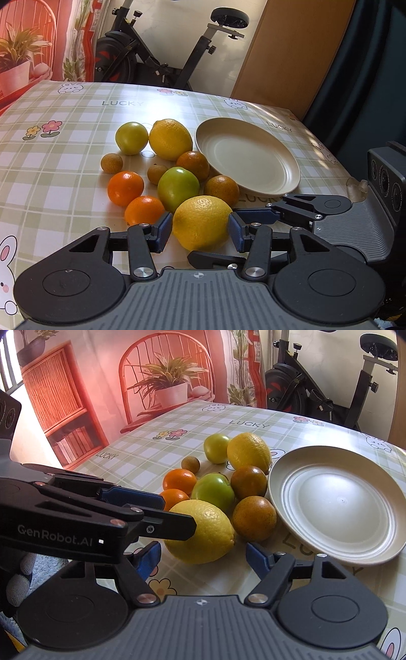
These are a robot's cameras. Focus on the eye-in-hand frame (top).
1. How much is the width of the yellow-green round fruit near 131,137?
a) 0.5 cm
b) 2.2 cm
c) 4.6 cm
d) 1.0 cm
c
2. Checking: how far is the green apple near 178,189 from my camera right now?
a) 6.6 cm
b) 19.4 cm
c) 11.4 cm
b
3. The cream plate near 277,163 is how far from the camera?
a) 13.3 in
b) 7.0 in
a
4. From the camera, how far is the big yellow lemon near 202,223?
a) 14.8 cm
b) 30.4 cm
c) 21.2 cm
a
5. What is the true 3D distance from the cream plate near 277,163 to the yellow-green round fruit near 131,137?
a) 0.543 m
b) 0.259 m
b
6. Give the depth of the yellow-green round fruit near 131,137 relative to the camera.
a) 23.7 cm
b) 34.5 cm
a
